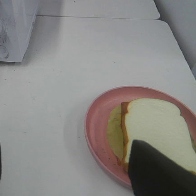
[request] Sideways adjustment for the pink plate at (98, 119)?
[reply] 68 millimetres to the right, approximately.
[request] Measure how far the sandwich at (157, 133) is from the gripper's fingertips.
[reply] Around 268 millimetres to the sandwich at (157, 133).
[request] Forward gap along the approach axis between gripper tips and the pink plate at (98, 119)?
[reply] 271 millimetres.
